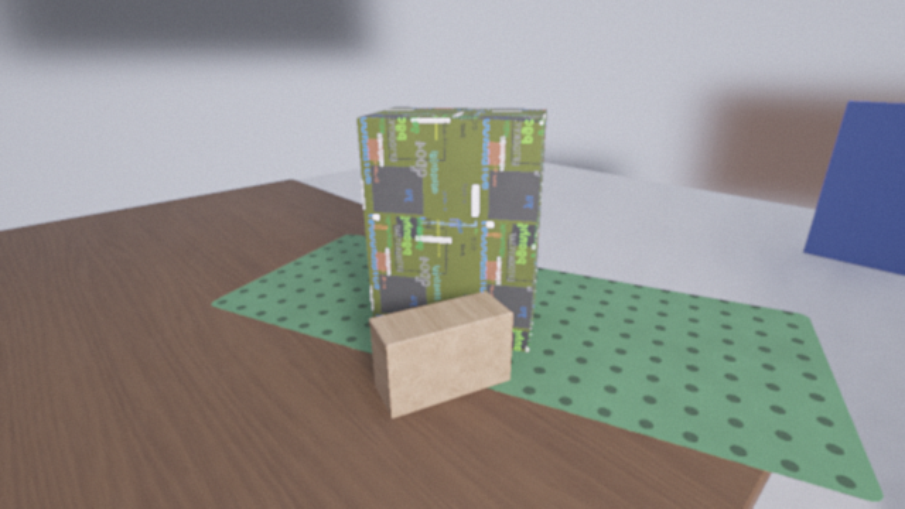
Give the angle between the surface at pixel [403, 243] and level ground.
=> About 90°
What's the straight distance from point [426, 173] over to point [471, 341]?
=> About 0.157 metres
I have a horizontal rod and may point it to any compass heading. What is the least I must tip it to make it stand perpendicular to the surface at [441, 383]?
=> About 0°
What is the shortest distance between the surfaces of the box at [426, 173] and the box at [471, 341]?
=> About 0.013 metres
